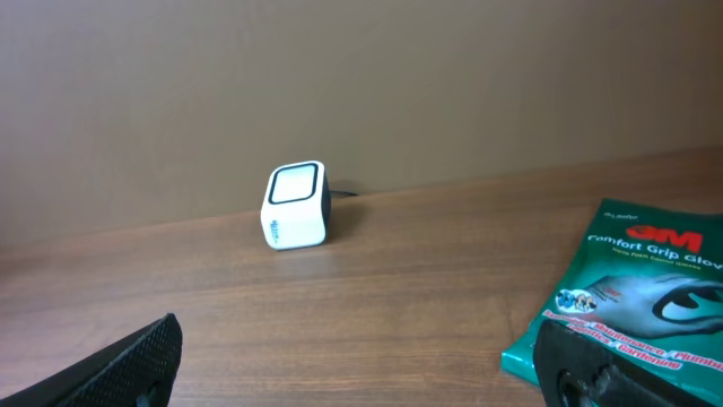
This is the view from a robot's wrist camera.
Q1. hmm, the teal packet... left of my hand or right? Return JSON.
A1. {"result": "right"}

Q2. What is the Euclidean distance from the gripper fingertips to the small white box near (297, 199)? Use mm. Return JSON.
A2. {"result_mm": 434}

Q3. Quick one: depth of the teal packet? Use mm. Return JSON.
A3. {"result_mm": 300}

